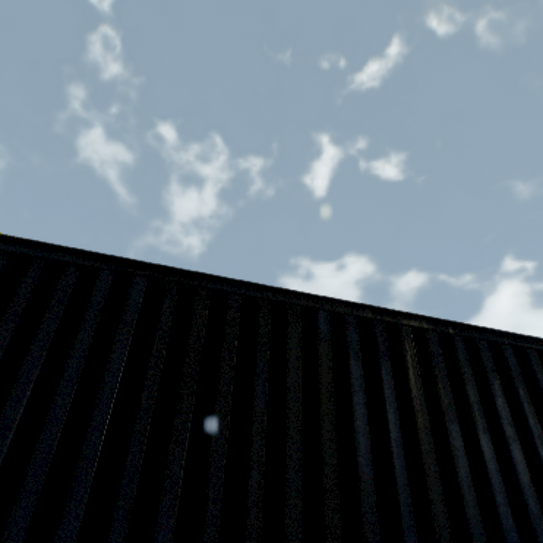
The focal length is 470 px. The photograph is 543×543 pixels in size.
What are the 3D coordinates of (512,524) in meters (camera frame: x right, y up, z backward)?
(1.95, -2.05, -3.60)

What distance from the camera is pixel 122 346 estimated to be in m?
3.85

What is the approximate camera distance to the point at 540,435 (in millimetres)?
4270

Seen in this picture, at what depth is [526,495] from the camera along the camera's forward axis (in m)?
3.81

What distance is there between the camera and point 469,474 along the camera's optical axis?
3.81 metres

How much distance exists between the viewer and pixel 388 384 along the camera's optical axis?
4244 mm

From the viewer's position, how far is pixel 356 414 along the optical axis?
12.9 ft

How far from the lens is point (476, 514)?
11.8 ft

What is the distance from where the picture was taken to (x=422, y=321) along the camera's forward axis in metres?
4.89

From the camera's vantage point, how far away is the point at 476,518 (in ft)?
11.7
